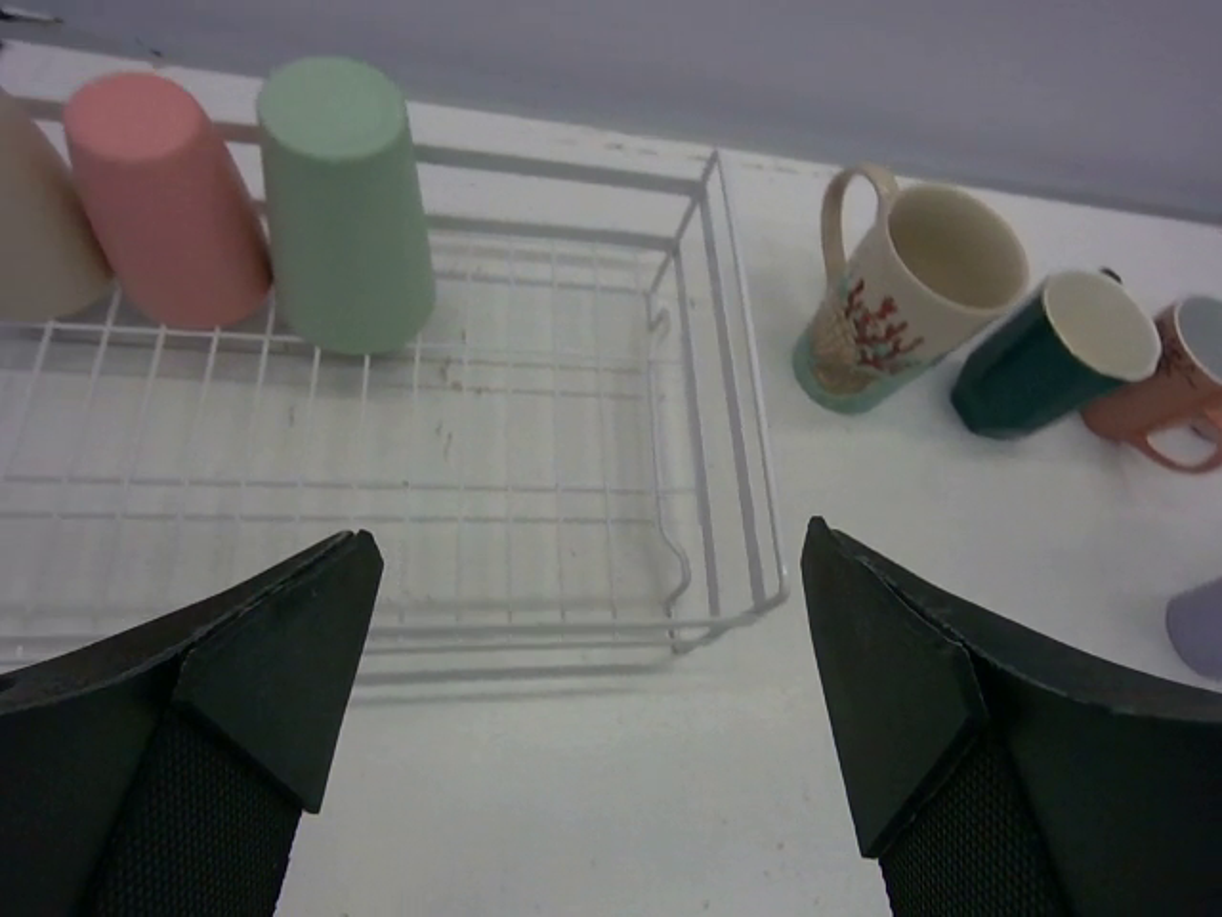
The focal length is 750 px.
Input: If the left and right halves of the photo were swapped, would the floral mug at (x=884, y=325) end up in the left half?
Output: yes
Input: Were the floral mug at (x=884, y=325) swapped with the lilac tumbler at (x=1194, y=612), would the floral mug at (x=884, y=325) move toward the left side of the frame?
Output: no
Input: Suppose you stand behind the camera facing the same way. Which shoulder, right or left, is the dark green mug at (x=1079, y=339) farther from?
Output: left
